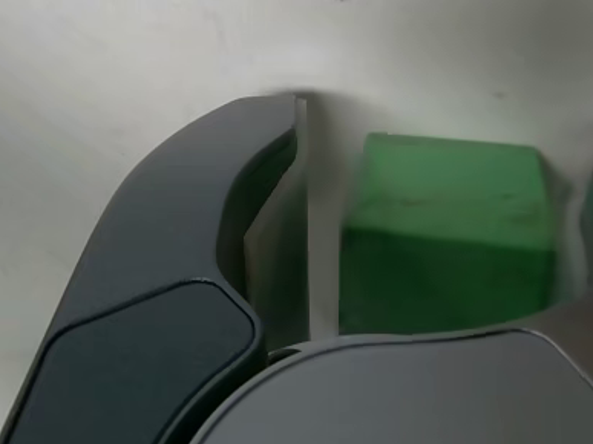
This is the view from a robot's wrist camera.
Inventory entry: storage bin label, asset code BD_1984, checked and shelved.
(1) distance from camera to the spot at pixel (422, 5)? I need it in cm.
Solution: 12.4
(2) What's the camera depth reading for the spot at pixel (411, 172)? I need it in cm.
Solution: 12.6
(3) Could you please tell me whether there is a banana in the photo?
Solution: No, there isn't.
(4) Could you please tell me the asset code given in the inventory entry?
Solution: BD_1984
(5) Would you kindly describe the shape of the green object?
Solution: It is a block with flat faces and fairly straight edges, roughly like a cube.
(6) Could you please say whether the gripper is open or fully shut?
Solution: The gripper appears to be open, with a gap beside its visible finger.
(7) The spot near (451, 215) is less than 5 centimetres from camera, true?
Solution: no
